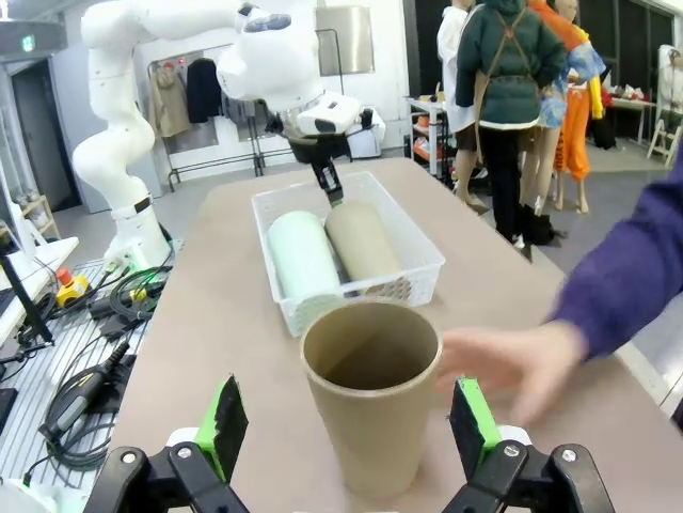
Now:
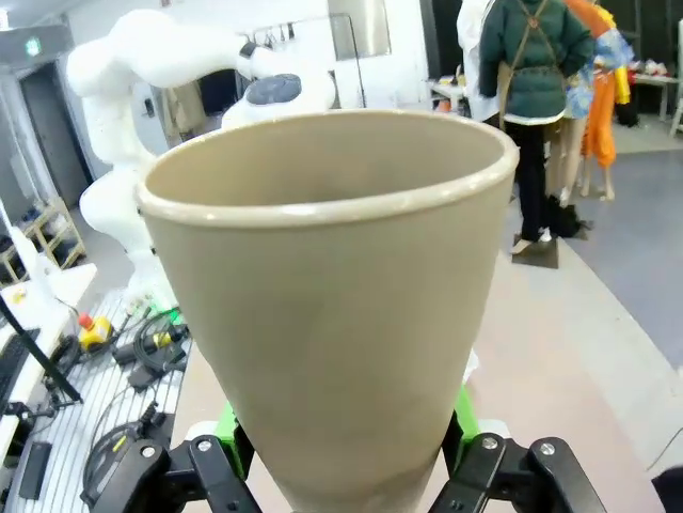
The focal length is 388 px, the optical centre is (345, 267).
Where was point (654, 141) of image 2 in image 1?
[631, 161]
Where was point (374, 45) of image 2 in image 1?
[357, 62]
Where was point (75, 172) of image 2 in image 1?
[57, 175]
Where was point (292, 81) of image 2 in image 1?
[287, 19]
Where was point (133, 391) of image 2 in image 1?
[106, 341]
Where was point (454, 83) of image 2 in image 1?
[433, 99]
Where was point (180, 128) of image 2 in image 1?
[164, 134]
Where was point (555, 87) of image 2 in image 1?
[529, 94]
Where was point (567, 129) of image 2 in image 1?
[541, 140]
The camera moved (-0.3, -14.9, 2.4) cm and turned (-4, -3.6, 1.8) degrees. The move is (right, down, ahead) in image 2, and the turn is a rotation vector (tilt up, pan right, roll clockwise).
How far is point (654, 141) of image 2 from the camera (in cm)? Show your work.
In image 1: (631, 161)
Lens distortion: too large to triangulate
Depth by eye ≈ 314.1 cm
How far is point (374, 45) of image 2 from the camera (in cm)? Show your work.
In image 1: (357, 62)
Lens distortion: too large to triangulate
Depth by eye ≈ 342.4 cm
